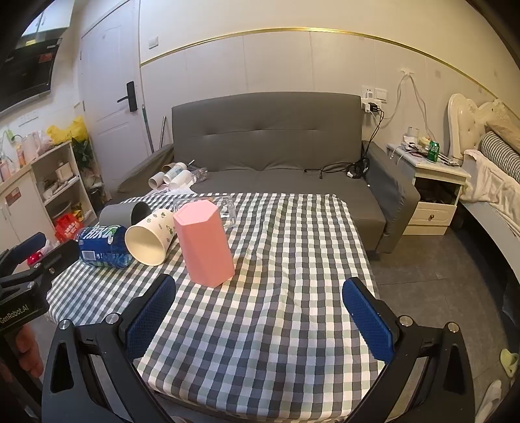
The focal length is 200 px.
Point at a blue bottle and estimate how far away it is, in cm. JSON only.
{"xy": [101, 244], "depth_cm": 23.7}
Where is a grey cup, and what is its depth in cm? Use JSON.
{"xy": [125, 215], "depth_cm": 29.3}
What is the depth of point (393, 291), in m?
0.726
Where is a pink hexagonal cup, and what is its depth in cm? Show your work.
Position in the image: (206, 253)
Opposite edges: (181, 250), (226, 237)
Size in the image = √((226 - 181)² + (250 - 237)²) = 47 px
Real size ≈ 5.5 cm
Distance = focal length × real size / size in the image = 200 × 5.5 / 47 = 23.4 cm
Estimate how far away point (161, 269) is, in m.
0.271
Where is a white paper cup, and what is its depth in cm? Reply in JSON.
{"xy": [147, 240], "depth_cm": 28.4}
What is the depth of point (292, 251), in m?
0.291
